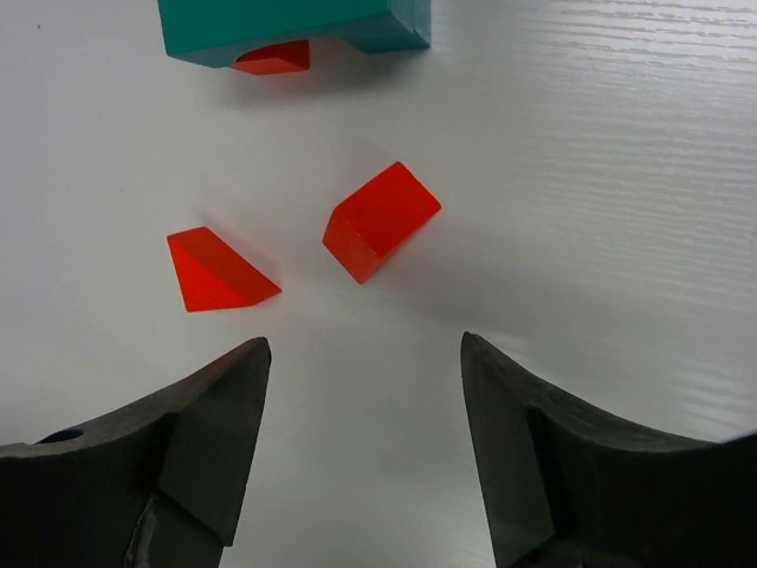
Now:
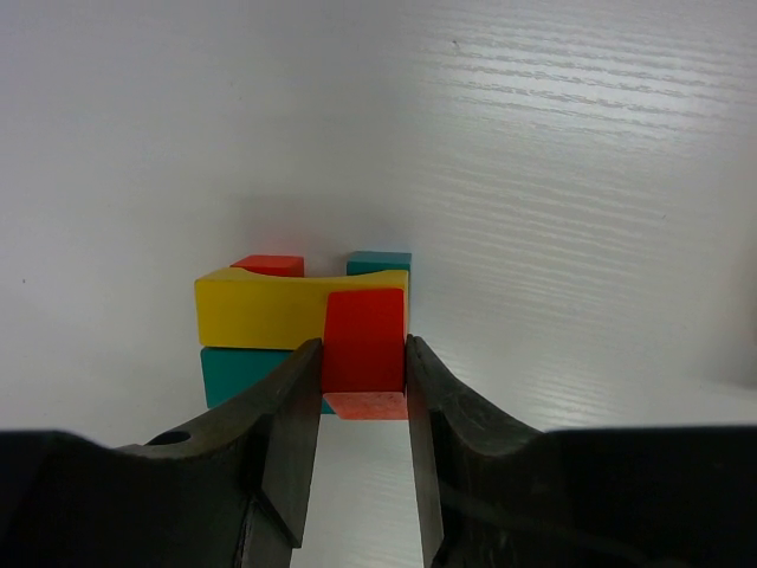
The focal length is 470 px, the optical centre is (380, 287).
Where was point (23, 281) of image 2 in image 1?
[40, 30]
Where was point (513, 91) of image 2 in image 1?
out of view
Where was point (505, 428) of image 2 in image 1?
on the gripper
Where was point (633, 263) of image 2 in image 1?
out of view
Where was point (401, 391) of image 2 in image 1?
moved
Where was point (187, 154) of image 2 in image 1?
out of view
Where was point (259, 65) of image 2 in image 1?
out of view
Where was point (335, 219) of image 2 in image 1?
out of view
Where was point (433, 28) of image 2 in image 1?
out of view
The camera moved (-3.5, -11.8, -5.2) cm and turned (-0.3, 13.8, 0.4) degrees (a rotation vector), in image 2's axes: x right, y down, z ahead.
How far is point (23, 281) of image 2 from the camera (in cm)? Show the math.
Same point in image 1: (40, 30)
Lens distortion: small
With the camera's turn undone = (40, 30) rotated by (0.3, -13.8, -0.4) degrees = (-178, -35)
Disparity in y = -35 - 281 = -316 px
Pixels from centre = -35 - 287 = -322 px
Depth = (focal length * move down - pixels from centre * move ahead) / disparity = (470 * (-11.8) - (-322) * (-5.2)) / (-316) = (-5546 - 1674.4) / (-316) = -7220.4 / (-316) = 22.8 cm
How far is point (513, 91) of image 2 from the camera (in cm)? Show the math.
Same point in image 1: out of view, so can't triangulate
Depth by eye ≈ 18.5 cm
